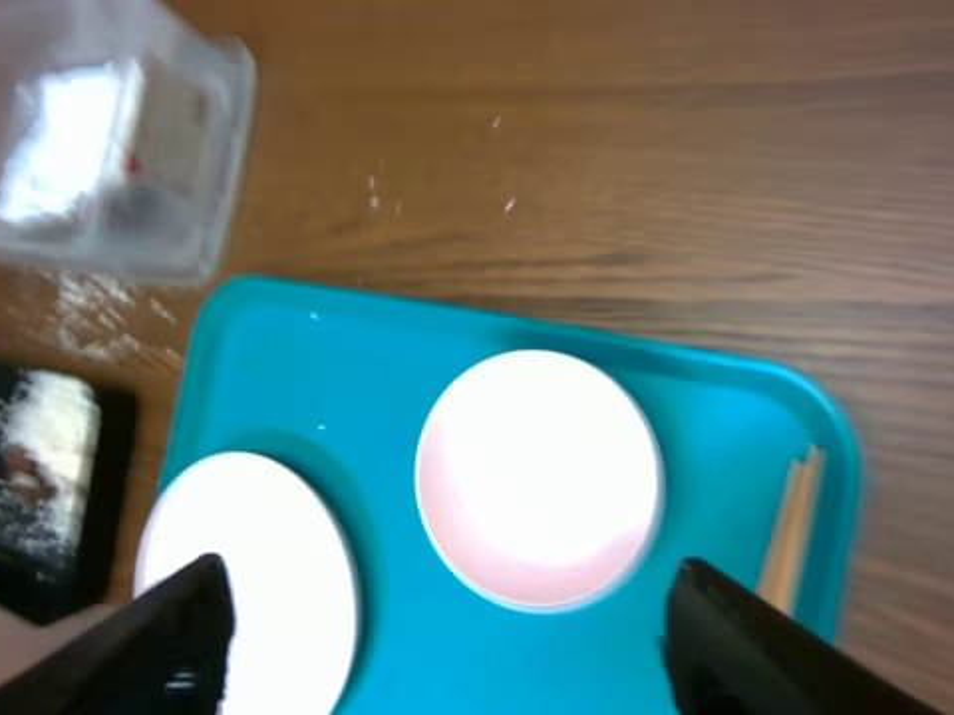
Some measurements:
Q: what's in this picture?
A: a blue tray holding two round white dishes and a pair of thin wooden sticks sits on a brown wooden surface, with a clear plastic container and a black container to the left and dark gripper fingers at the bottom.
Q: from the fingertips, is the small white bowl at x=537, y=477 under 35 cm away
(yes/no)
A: Yes.
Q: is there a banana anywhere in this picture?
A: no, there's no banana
